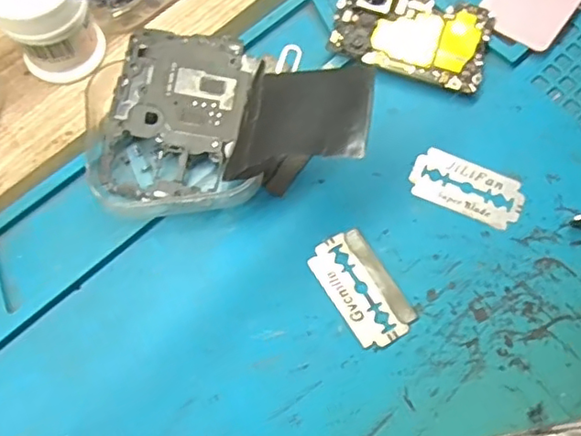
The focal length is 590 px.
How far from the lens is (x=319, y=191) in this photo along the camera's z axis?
223 millimetres

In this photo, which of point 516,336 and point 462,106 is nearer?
point 516,336

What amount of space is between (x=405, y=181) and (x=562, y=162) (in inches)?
2.45

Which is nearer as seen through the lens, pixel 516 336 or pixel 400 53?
pixel 516 336

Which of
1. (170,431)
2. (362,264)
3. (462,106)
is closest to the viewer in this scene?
(170,431)

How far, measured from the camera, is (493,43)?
0.245 m

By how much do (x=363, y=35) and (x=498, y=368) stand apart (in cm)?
13.9

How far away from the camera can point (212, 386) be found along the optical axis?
19.7cm

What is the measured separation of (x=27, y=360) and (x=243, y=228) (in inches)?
3.41

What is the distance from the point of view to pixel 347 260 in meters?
0.213

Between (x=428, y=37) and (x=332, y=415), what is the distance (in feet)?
0.508

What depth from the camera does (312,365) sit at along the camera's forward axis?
0.655ft

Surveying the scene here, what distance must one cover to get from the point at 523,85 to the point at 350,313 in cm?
12.1

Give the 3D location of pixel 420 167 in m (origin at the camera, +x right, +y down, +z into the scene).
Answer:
(0.050, -0.020, 0.227)

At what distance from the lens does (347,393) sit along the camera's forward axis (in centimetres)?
19.6

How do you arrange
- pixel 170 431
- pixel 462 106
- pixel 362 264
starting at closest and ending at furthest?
pixel 170 431, pixel 362 264, pixel 462 106

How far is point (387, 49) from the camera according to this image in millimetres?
241

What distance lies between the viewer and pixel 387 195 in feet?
0.734

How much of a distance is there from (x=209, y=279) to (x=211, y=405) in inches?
1.70

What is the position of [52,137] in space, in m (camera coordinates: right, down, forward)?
(-0.097, -0.033, 0.240)

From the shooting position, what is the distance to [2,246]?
8.40 inches

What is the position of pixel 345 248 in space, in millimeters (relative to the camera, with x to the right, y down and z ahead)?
(20, 11, 215)
